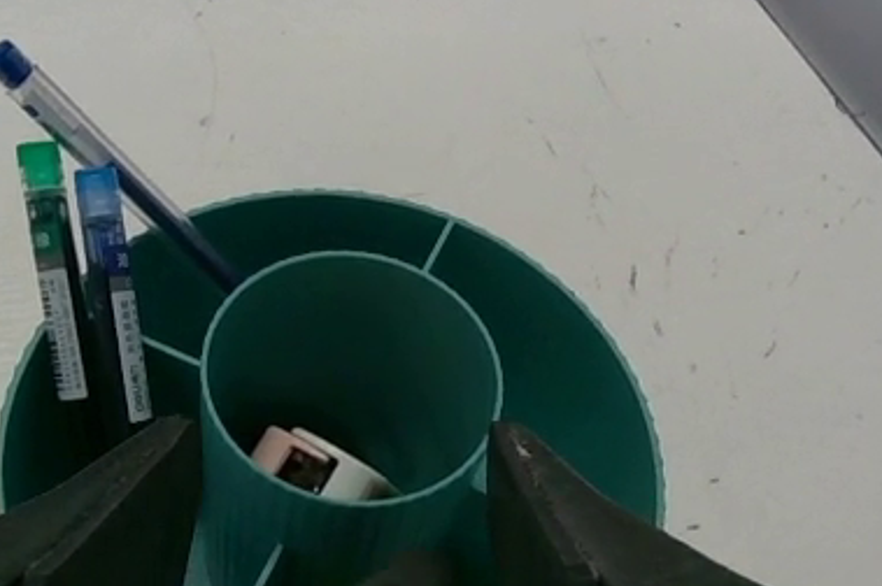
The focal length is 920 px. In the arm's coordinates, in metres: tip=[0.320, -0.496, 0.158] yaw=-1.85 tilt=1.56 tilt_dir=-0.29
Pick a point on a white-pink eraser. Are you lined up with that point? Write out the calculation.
White-pink eraser: pixel (322, 461)
Spot straight below the gripper: (310, 538)
Error right in the picture ~ 0.003 m
Error up in the picture ~ 0.025 m
Picture right, in the arm's axes = (cos(yaw), sin(yaw)) = (cos(-1.85), sin(-1.85)) = (-0.276, -0.961)
Picture up, in the arm's axes = (-sin(yaw), cos(yaw)) = (0.961, -0.276)
Move = error right * picture right + error up * picture up = 0.003 * (-0.276, -0.961) + 0.025 * (0.961, -0.276) = (0.023, -0.010) m
Target = tip + move = (0.320, -0.496) + (0.023, -0.010) = (0.343, -0.506) m
Distance to move = sqrt(0.023**2 + (-0.010)**2) = 0.025 m
Lined up (within 0.02 m)? 0.025 >= 0.02, so no
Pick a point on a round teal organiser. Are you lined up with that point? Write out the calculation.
Round teal organiser: pixel (578, 377)
Spot straight below the gripper: (310, 538)
Error right in the picture ~ 0.071 m
Error up in the picture ~ 0.061 m
Picture right, in the arm's axes = (cos(yaw), sin(yaw)) = (cos(-1.85), sin(-1.85)) = (-0.276, -0.961)
Picture up, in the arm's axes = (-sin(yaw), cos(yaw)) = (0.961, -0.276)
Move = error right * picture right + error up * picture up = 0.071 * (-0.276, -0.961) + 0.061 * (0.961, -0.276) = (0.039, -0.085) m
Target = tip + move = (0.320, -0.496) + (0.039, -0.085) = (0.359, -0.581) m
Distance to move = sqrt(0.039**2 + (-0.085)**2) = 0.094 m
Lined up (within 0.02 m)? 0.094 >= 0.02, so no
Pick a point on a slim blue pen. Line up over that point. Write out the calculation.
Slim blue pen: pixel (101, 154)
Spot straight below the gripper: (310, 538)
Error right in the picture ~ -0.053 m
Error up in the picture ~ 0.080 m
Picture right, in the arm's axes = (cos(yaw), sin(yaw)) = (cos(-1.85), sin(-1.85)) = (-0.276, -0.961)
Picture up, in the arm's axes = (-sin(yaw), cos(yaw)) = (0.961, -0.276)
Move = error right * picture right + error up * picture up = -0.053 * (-0.276, -0.961) + 0.080 * (0.961, -0.276) = (0.092, 0.029) m
Target = tip + move = (0.320, -0.496) + (0.092, 0.029) = (0.412, -0.467) m
Distance to move = sqrt(0.092**2 + 0.029**2) = 0.096 m
Lined up to begin with (within 0.02 m)? 0.096 >= 0.02, so no
